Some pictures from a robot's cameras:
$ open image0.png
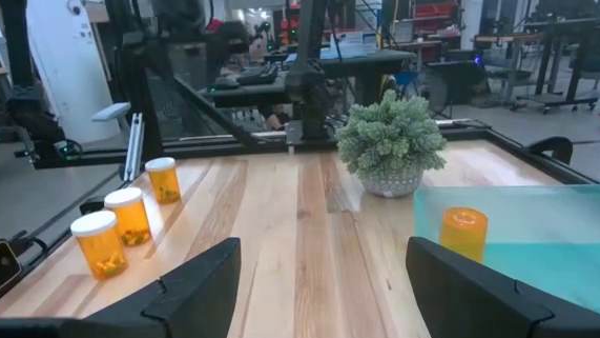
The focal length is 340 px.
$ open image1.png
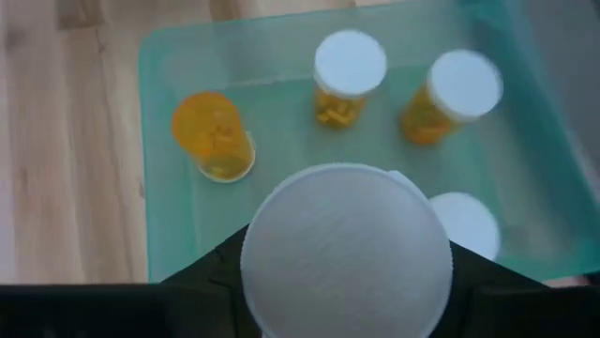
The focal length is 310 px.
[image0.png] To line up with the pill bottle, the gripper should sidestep left.
